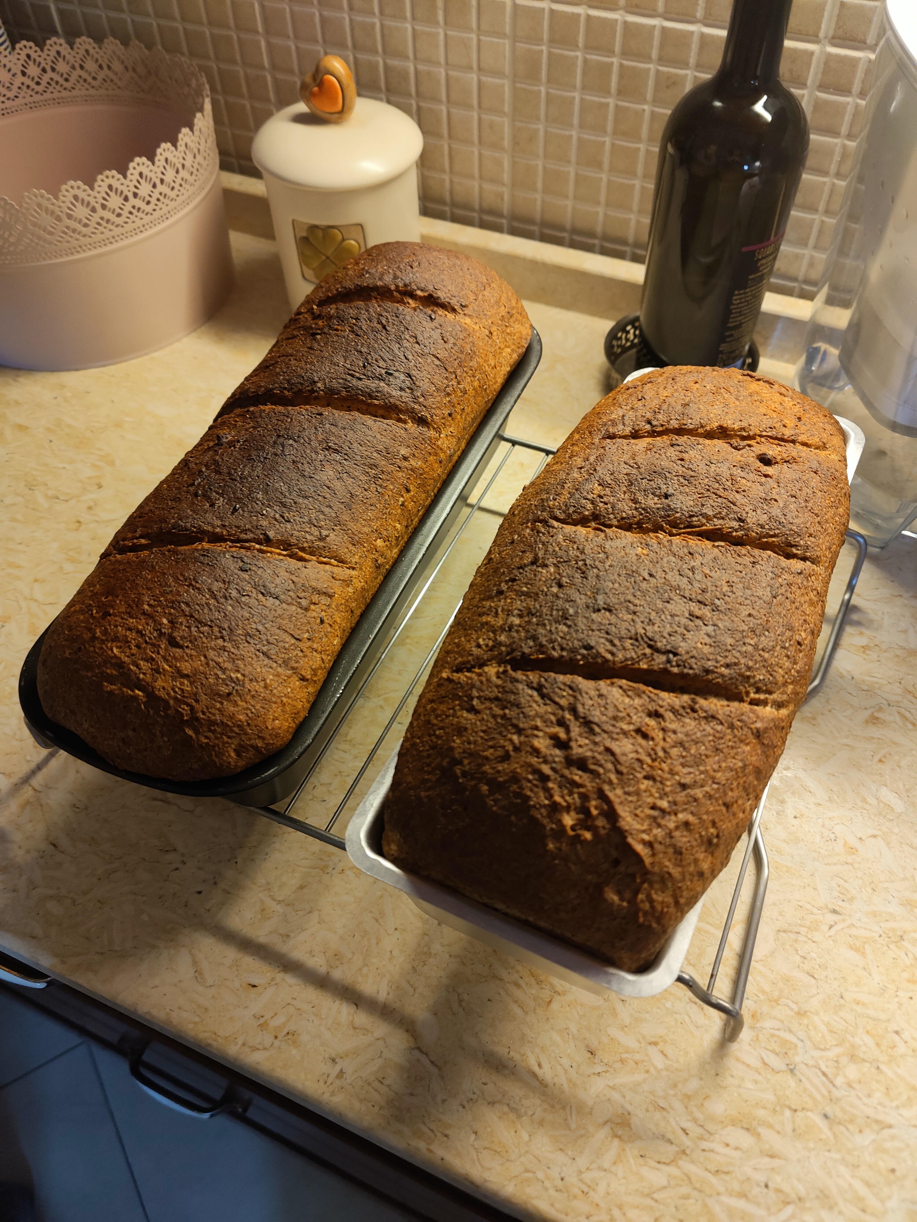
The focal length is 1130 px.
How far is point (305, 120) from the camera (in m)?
0.628
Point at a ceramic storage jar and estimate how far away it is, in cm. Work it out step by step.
Position in the image: (338, 179)
Edge pixels: (294, 308), (345, 66)
Span in pixels = √((345 − 294)² + (308 − 66)²) = 247 px
Real span ≈ 13.8 cm
Distance = focal length × real span / span in pixels = 1130 × 13.8 / 247 = 63.1 cm
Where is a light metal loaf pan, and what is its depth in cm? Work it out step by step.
Position in the image: (513, 928)
Edge pixels: (473, 938), (865, 439)
Span in pixels = √((865 − 473)² + (938 − 439)²) = 635 px
Real span ≈ 21.7 cm
Distance = focal length × real span / span in pixels = 1130 × 21.7 / 635 = 38.6 cm
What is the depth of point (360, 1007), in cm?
45.6
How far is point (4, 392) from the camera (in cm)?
68.5
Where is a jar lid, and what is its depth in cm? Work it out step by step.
Position in the image: (338, 147)
Edge pixels: (252, 152), (422, 142)
Span in pixels = √((422 − 252)² + (152 − 142)²) = 170 px
Real span ≈ 9.4 cm
Distance = focal length × real span / span in pixels = 1130 × 9.4 / 170 = 62.5 cm
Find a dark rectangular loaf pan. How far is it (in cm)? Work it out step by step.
Position in the image: (354, 649)
Edge pixels: (152, 788), (541, 356)
Span in pixels = √((541 − 152)² + (788 − 356)²) = 581 px
Real span ≈ 24.1 cm
Distance = focal length × real span / span in pixels = 1130 × 24.1 / 581 = 46.9 cm
